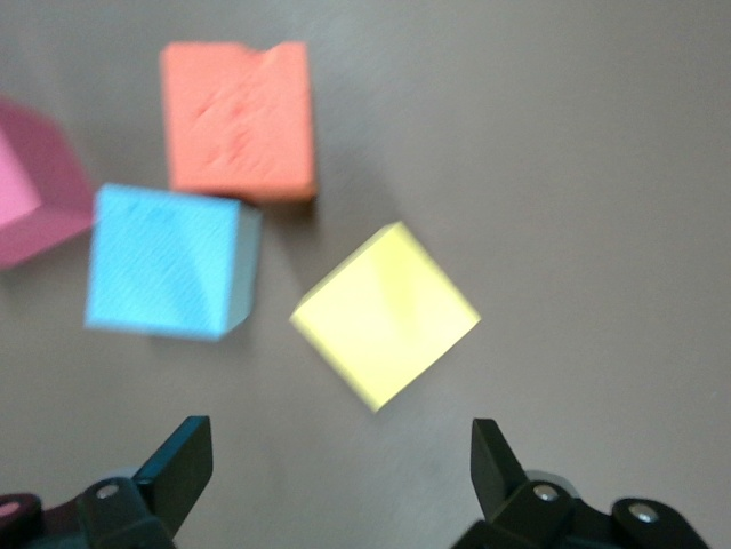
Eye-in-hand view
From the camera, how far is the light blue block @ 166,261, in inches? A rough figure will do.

8 inches

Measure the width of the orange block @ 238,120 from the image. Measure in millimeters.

64 millimeters

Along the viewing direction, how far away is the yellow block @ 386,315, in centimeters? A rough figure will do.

20 centimeters

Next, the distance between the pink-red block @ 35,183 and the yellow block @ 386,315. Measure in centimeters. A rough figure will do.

17 centimeters

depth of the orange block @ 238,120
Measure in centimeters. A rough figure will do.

19 centimeters

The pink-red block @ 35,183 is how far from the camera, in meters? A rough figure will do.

0.19 meters

